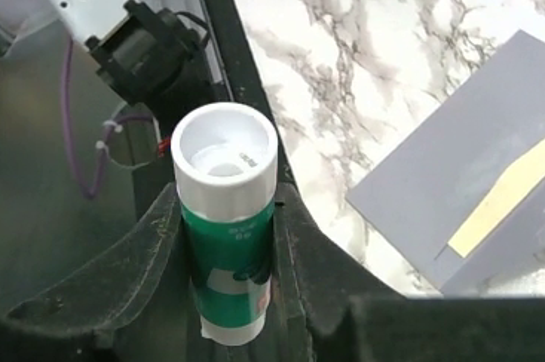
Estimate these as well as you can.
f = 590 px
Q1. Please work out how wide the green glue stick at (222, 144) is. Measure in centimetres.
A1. 1.7 cm

